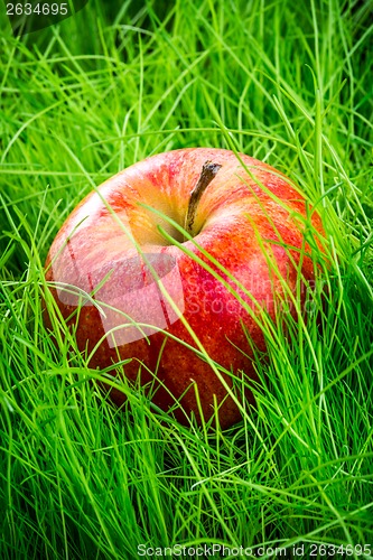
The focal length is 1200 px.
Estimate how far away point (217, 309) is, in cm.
31.7
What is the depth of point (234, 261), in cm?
31.9
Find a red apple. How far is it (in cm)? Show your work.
Pixel: (183, 271)
Endpoints: (102, 367), (266, 166)
Apparent span = sqrt((266 - 102)**2 + (367 - 166)**2) = 259 px
Real span ~ 7.0 cm
Depth = focal length * real span / apparent span = 1200 * 7.0 / 259 = 32.4 cm
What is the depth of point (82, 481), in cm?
29.3
